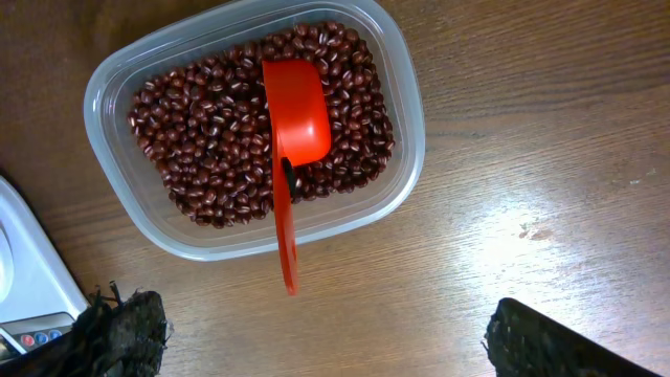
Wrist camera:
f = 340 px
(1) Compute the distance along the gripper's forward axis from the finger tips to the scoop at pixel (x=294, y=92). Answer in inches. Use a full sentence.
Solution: The axial distance from the jaws to the scoop at pixel (x=294, y=92) is 4 inches.
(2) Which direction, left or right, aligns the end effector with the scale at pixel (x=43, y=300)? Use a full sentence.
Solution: Relative to the gripper, the scale at pixel (x=43, y=300) is on the left.
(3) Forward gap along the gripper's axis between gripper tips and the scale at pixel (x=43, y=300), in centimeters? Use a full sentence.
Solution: The remaining forward travel before the fingers are even with the scale at pixel (x=43, y=300) is 14 centimeters.
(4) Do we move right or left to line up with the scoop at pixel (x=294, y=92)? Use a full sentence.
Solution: Relative to the end effector, the scoop at pixel (x=294, y=92) falls on the left.
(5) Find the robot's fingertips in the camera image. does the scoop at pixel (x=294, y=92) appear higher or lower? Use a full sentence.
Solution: The scoop at pixel (x=294, y=92) is higher in the camera image.
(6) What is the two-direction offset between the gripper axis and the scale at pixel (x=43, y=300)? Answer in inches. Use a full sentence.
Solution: The in-plane displacement from the gripper axis to the scale at pixel (x=43, y=300) amounts to 9 inches left and 5 inches down.
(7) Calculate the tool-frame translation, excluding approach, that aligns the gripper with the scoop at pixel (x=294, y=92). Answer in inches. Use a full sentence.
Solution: Aligning the claw with the scoop at pixel (x=294, y=92) in the gripper's frame takes 1 inch to the left and 2 inches up.
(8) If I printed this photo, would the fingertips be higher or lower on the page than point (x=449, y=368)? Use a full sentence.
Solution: In the photo, the fingertips appear higher than point (x=449, y=368).
